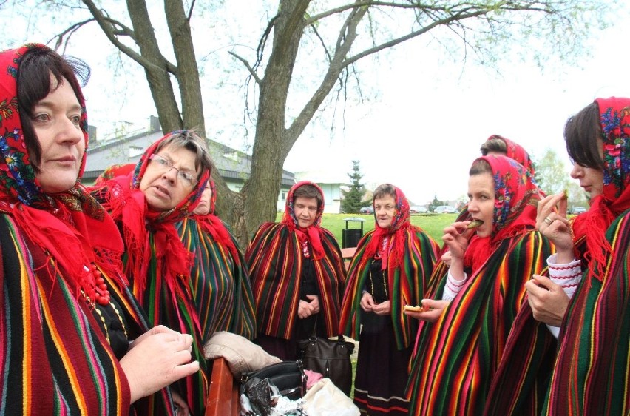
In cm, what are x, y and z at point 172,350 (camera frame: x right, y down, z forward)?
(-41, 41, 116)

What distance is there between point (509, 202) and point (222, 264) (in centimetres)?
182

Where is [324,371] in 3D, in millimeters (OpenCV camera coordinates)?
(71, 1252, 3096)

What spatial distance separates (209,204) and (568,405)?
2.66m

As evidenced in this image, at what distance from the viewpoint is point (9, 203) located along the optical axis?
3.34 ft

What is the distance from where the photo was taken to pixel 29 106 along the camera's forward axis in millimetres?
1027

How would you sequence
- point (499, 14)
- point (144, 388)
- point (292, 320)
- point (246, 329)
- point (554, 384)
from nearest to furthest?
point (144, 388)
point (554, 384)
point (246, 329)
point (292, 320)
point (499, 14)

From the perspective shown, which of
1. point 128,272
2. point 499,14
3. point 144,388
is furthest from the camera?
point 499,14

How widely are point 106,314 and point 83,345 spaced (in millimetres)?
275

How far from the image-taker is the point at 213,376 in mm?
1911

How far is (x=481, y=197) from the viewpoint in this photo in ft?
7.11

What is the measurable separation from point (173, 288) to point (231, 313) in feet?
2.55

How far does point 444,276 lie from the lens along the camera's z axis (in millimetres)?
2523

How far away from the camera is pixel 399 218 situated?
347cm

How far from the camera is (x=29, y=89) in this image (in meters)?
1.03

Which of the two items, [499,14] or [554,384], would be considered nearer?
[554,384]

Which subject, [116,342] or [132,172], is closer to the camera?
[116,342]

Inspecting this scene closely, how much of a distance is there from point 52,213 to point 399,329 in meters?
2.65

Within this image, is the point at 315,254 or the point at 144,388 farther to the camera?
the point at 315,254

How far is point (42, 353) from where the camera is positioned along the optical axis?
86 centimetres

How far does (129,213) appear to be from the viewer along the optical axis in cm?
182

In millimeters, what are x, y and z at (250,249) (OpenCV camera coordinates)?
(-601, 388, 3742)

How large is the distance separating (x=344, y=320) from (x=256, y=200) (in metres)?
2.42
